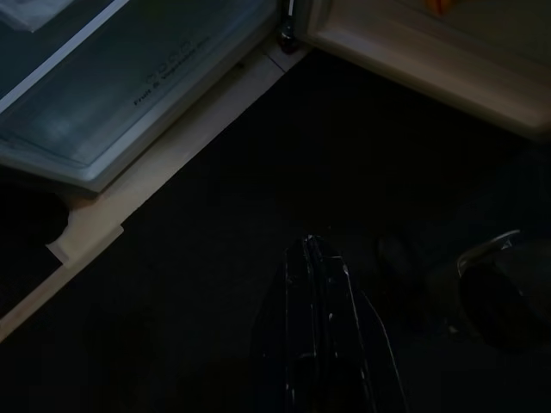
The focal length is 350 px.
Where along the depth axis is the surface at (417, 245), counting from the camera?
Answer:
I'd estimate 60.7 cm.
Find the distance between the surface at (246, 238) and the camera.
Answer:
I'd say 60.6 cm.
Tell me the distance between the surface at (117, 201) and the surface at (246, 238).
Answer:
About 23.7 cm apart.
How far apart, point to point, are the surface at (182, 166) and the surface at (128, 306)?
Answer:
About 25.9 cm apart.
